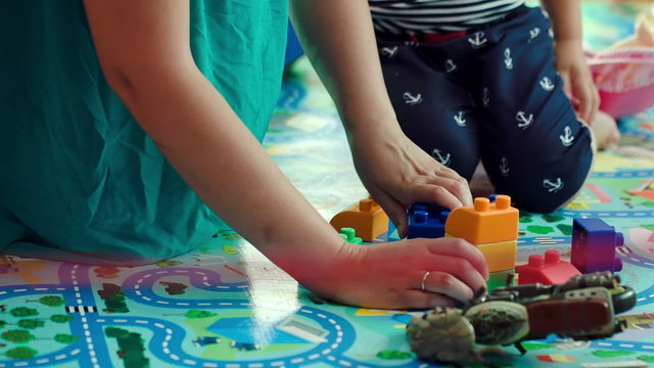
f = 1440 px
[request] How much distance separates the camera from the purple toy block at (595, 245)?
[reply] The camera is 1434 mm from the purple toy block at (595, 245).
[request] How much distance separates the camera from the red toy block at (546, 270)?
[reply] The camera is 1396 mm from the red toy block at (546, 270).
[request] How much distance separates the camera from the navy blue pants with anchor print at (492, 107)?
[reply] The camera is 1784 mm from the navy blue pants with anchor print at (492, 107).
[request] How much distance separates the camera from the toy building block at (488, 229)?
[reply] The camera is 1399 mm from the toy building block at (488, 229).
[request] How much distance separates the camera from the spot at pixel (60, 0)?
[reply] The camera is 1388 mm from the spot at pixel (60, 0).
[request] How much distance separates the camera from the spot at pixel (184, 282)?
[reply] The camera is 1432 mm from the spot at pixel (184, 282).
